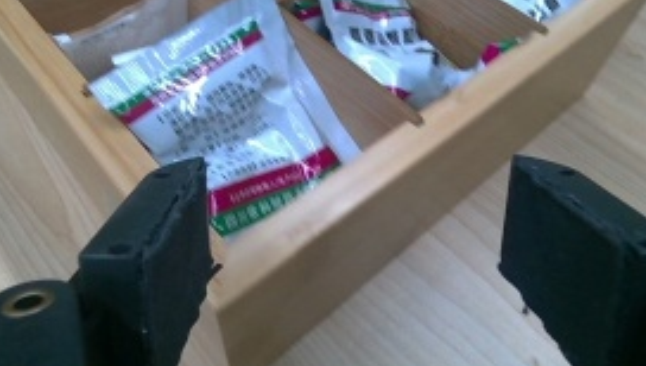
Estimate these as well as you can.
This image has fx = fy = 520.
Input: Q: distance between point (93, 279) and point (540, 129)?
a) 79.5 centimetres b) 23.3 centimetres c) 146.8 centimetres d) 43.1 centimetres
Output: b)
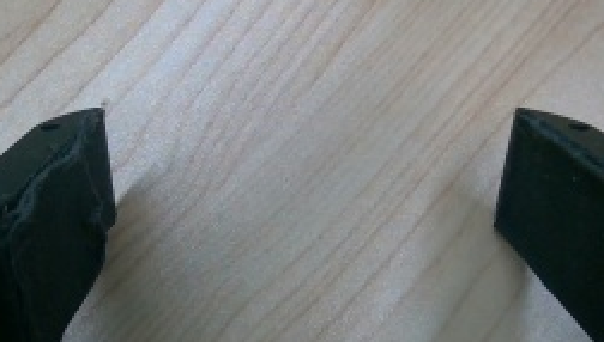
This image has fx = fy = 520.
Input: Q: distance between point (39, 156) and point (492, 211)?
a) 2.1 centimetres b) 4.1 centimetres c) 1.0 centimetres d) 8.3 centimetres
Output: d)
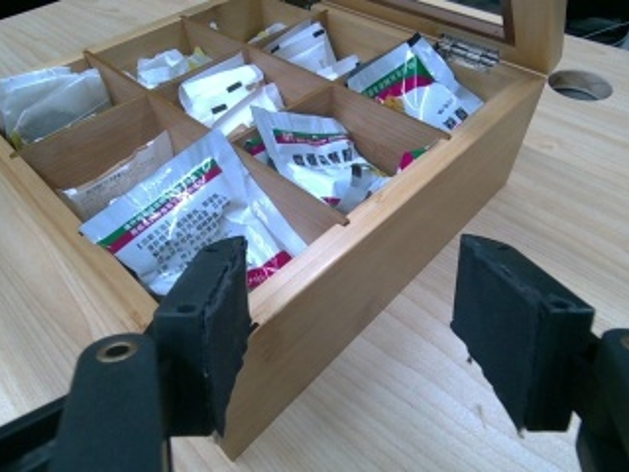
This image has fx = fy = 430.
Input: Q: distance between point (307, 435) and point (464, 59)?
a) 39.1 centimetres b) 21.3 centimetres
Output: b)
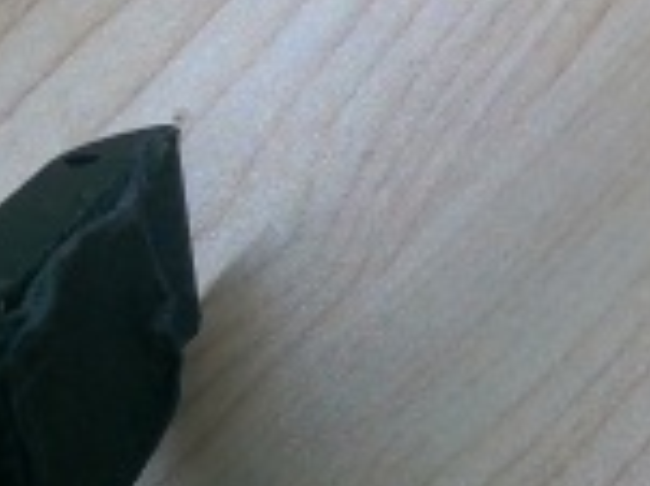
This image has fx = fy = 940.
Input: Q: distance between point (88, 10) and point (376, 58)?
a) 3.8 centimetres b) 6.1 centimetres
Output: a)
